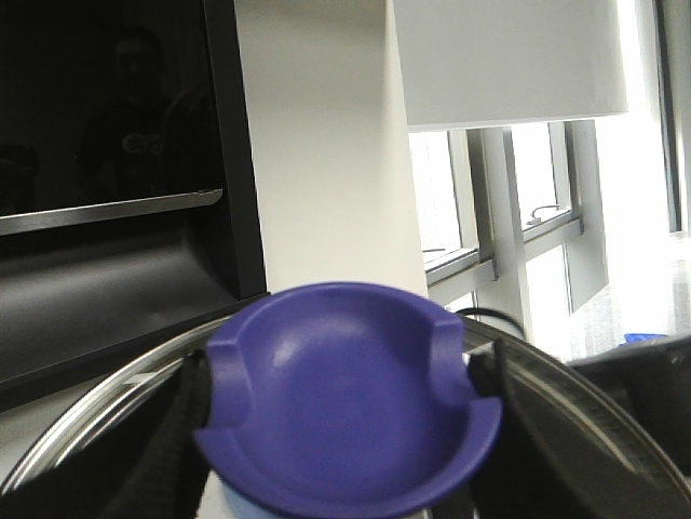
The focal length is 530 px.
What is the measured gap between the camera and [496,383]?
88 mm

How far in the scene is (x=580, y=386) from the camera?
166 millimetres

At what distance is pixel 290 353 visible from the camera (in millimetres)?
107

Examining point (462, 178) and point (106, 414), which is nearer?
point (106, 414)

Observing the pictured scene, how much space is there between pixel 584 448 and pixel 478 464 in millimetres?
15

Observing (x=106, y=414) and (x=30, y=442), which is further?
(x=30, y=442)

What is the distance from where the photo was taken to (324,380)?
0.104 m

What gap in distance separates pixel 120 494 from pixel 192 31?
1.478 feet

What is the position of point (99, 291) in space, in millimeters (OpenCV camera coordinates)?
(-197, 44, 425)

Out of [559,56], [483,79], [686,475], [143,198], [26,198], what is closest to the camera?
[686,475]

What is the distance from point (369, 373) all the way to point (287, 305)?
2.2 centimetres

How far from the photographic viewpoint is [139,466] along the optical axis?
0.220 feet

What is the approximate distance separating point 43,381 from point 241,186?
0.215 m

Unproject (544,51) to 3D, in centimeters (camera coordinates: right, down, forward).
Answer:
(54.2, -50.3, 145.8)

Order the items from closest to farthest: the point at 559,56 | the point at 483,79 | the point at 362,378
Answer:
1. the point at 362,378
2. the point at 483,79
3. the point at 559,56

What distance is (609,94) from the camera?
189.8 centimetres

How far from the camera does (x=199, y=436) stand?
0.275ft

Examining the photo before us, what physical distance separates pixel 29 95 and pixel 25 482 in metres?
0.407

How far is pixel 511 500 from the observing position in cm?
7.9

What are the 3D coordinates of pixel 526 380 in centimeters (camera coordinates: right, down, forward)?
(5.5, 4.4, 16.3)

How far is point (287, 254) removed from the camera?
618 mm

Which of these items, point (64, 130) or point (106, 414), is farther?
point (64, 130)

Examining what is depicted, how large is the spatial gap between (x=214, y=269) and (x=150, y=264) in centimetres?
5.8
